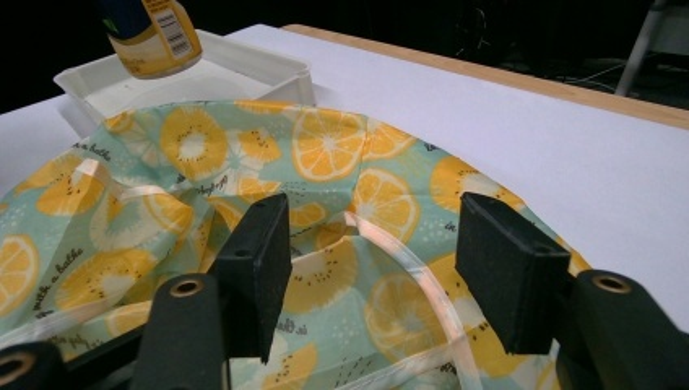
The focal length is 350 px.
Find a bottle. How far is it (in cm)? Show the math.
Pixel: (150, 28)
Edge pixels: (112, 45), (187, 17)
Apparent size = sqrt((187 - 112)**2 + (45 - 17)**2) = 80 px
Actual size ~ 5.8 cm
Depth = focal length * actual size / apparent size = 350 * 5.8 / 80 = 25.4 cm
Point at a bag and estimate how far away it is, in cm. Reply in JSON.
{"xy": [121, 218], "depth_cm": 17.9}
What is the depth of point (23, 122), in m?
0.451
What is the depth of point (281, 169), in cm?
20.1
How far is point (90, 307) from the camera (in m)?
0.154
